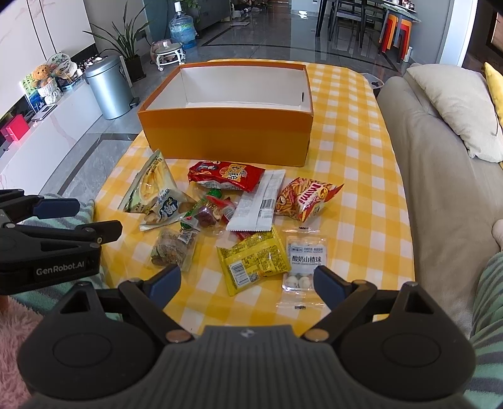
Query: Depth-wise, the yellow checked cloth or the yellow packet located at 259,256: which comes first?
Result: the yellow packet
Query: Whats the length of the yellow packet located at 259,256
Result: 86 mm
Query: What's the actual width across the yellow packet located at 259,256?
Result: 56 mm
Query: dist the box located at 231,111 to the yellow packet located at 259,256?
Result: 213 mm
